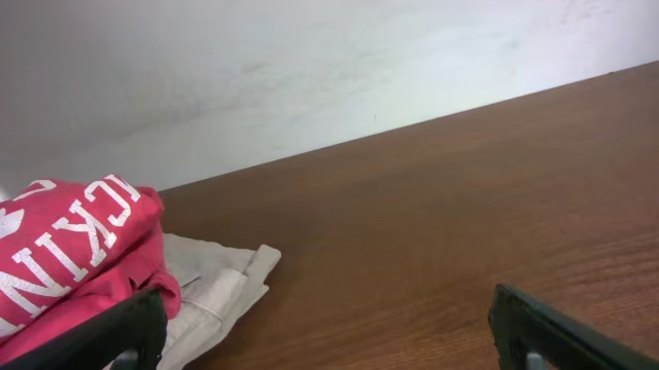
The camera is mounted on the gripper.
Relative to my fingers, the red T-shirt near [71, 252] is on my left.
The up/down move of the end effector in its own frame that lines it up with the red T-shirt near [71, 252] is 53 millimetres down.
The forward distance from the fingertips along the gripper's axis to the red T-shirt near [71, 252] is 92 millimetres.
